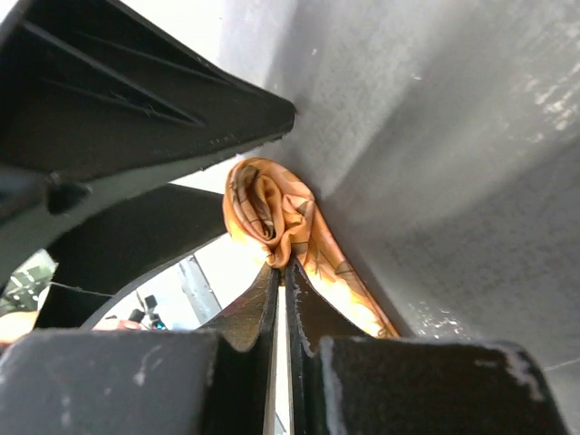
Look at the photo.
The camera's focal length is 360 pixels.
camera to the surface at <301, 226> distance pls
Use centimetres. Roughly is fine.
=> Somewhere near 13 cm.
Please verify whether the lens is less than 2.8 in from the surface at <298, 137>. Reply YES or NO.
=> NO
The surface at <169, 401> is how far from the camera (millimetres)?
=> Its depth is about 30 mm.
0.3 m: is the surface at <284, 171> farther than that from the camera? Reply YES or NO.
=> NO
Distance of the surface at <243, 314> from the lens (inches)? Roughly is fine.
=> The camera is 4 in from the surface at <243, 314>.
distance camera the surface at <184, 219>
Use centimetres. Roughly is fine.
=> The surface at <184, 219> sits about 18 cm away.
